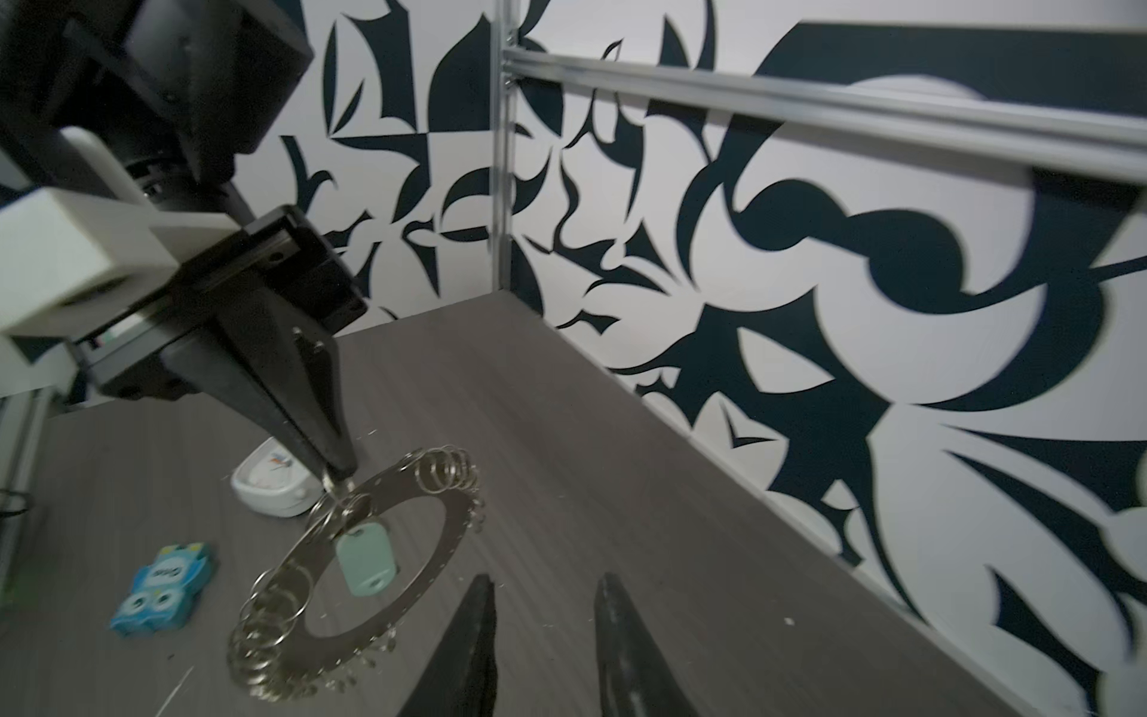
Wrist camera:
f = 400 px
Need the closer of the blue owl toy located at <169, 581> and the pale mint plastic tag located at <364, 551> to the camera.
The pale mint plastic tag

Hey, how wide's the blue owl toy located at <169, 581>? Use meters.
About 0.063 meters

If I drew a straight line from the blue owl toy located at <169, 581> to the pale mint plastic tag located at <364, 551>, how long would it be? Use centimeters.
About 33.5 centimeters

